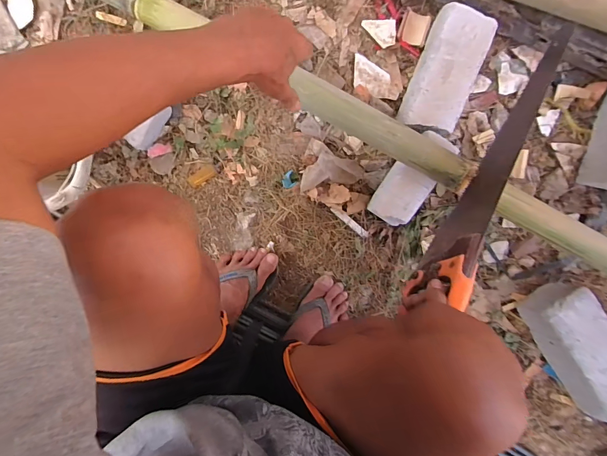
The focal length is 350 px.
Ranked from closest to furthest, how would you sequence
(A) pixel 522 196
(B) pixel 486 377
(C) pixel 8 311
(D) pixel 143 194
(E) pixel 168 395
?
(C) pixel 8 311, (D) pixel 143 194, (B) pixel 486 377, (E) pixel 168 395, (A) pixel 522 196

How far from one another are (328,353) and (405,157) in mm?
361

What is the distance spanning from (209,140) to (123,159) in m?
0.190

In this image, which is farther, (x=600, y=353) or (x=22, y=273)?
(x=600, y=353)

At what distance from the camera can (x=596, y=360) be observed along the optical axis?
0.676 meters

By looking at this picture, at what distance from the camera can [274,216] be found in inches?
28.47

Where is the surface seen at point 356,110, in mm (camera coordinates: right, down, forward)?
(87, -195, 585)

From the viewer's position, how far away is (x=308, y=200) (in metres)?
0.734

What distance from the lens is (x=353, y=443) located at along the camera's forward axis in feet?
1.166

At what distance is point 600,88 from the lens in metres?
0.701

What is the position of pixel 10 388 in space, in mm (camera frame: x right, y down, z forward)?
(-119, 65, 135)

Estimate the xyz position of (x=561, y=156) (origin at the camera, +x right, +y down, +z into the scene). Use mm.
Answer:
(518, -145, 729)

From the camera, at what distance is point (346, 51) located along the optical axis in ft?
2.319

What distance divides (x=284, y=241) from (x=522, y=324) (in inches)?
21.16

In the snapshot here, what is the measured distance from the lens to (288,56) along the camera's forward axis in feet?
1.221

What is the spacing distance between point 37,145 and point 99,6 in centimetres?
67.0

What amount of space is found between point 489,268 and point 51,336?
79.2 cm

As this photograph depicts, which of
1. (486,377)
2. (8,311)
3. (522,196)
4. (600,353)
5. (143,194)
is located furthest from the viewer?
(600,353)

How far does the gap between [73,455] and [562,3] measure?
0.866 meters

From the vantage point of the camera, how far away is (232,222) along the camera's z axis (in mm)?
747

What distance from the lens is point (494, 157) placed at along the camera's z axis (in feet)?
1.839

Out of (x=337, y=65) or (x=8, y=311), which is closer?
(x=8, y=311)

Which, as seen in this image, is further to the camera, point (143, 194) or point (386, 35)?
point (386, 35)
